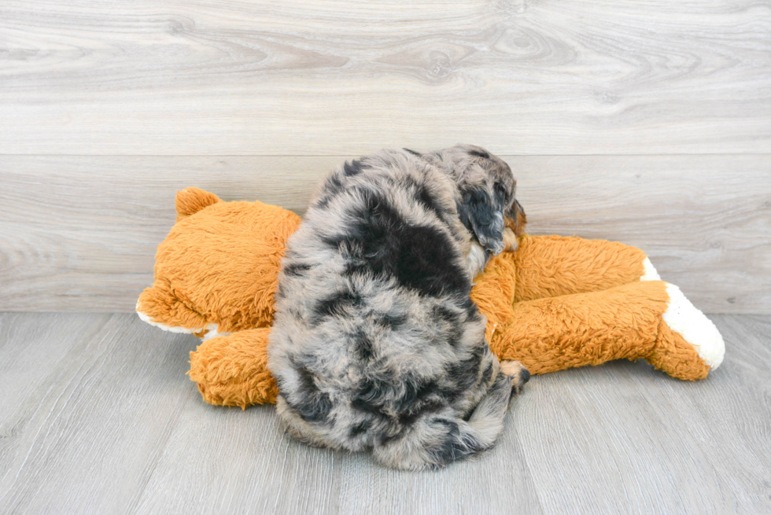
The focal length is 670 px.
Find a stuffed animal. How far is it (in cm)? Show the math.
Location: (510, 294)
Opposite edges: (145, 290), (711, 321)
Apparent size = sqrt((711 - 145)**2 + (321 - 290)**2) = 567 px
Actual size ~ 59.0 cm
Distance = focal length * actual size / apparent size = 670 * 59.0 / 567 = 69.7 cm
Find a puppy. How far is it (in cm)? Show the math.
Location: (396, 308)
Opposite edges: (374, 457), (422, 155)
Apparent size = sqrt((422 - 374)**2 + (457 - 155)**2) = 306 px
Actual size ~ 27.0 cm
Distance = focal length * actual size / apparent size = 670 * 27.0 / 306 = 59.1 cm
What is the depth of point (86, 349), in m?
0.770
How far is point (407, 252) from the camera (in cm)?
59.1
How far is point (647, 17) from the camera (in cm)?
73.9
